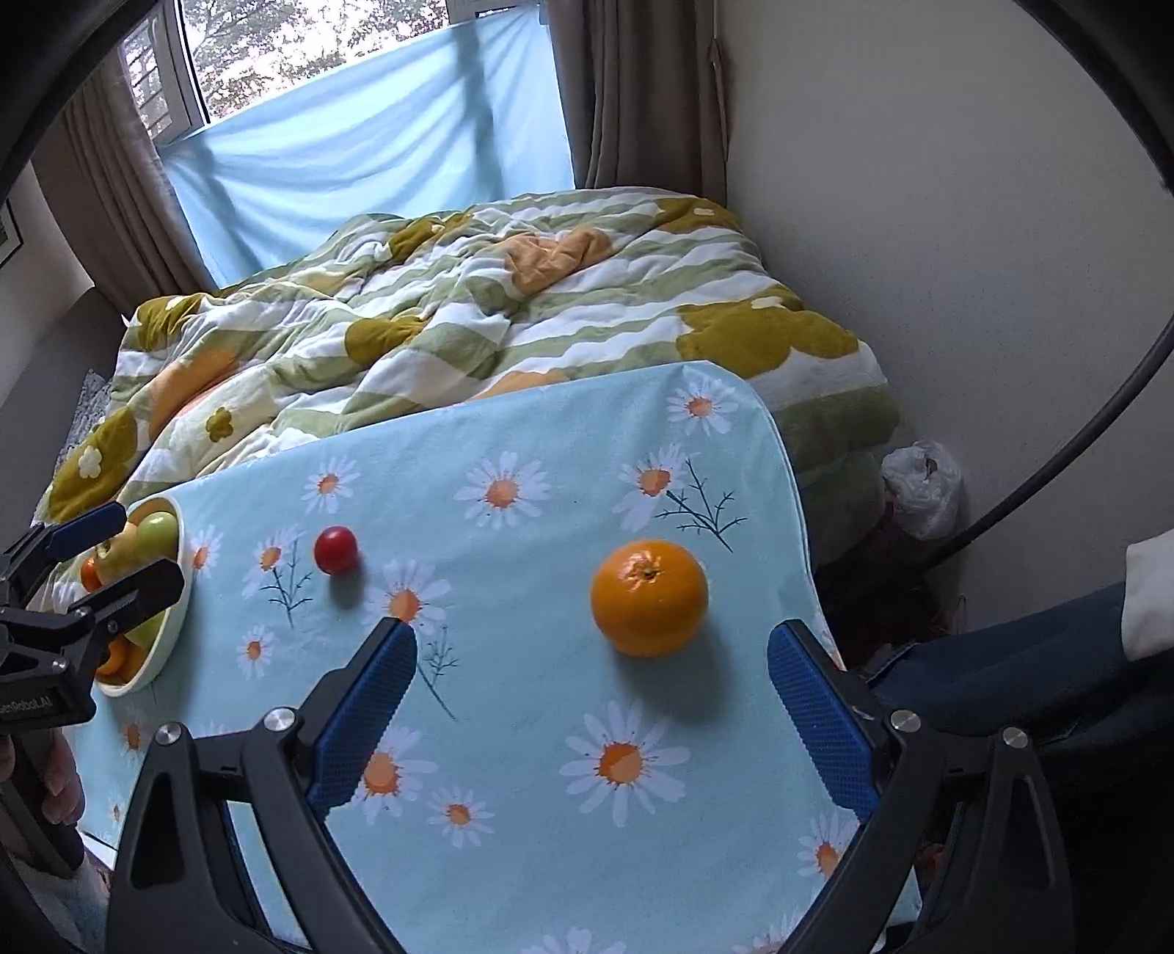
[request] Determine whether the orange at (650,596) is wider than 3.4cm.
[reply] yes
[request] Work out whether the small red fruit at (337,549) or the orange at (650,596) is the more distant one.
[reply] the small red fruit
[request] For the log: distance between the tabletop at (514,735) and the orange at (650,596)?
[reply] 10.5cm
